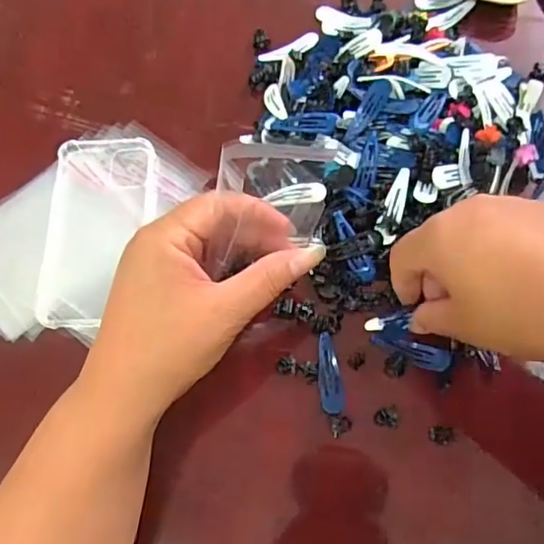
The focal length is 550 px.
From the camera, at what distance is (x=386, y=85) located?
34.7cm

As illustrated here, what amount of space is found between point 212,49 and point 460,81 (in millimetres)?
186

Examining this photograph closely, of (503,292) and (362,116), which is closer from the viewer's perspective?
(503,292)

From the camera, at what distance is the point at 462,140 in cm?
34.3

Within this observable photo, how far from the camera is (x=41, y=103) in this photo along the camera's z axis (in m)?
0.411

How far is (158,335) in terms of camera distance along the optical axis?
0.819ft

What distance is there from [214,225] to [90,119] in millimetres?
191

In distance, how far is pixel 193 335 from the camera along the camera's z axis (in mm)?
254

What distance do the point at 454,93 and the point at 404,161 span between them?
2.25 inches

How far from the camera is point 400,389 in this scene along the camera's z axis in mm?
321

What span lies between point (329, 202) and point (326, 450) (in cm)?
15.3

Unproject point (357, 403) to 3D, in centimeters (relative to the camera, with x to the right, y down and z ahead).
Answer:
(5.1, 7.8, 32.5)

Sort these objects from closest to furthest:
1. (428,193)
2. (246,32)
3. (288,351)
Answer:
(428,193)
(288,351)
(246,32)

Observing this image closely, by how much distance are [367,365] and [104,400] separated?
0.155 metres

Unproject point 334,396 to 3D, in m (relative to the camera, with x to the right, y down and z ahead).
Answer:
(0.036, 0.073, 0.319)

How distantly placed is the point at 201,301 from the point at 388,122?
18.0 cm

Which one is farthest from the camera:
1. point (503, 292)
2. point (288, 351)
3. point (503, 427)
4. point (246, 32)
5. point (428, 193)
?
point (246, 32)

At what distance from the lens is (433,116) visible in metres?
0.346

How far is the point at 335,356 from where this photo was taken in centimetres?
33.0

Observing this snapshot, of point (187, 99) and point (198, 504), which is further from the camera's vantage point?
point (187, 99)

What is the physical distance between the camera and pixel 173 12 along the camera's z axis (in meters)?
0.435

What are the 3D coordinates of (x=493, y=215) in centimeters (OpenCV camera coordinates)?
(10.1, -2.6, 24.8)
